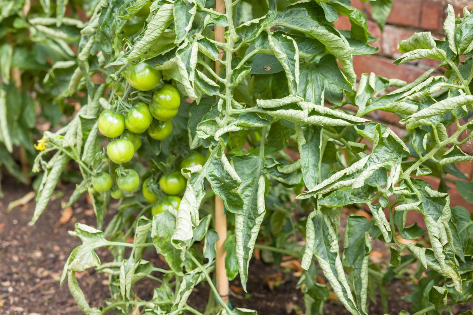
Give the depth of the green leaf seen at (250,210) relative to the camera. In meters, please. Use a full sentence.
Measured from the camera, the green leaf seen at (250,210) is 0.902 metres away.
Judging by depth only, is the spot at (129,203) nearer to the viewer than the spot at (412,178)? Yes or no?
No.
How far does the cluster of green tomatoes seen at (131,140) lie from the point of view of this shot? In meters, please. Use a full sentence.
The depth at the cluster of green tomatoes seen at (131,140) is 0.968 metres.
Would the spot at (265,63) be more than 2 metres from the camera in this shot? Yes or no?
No.
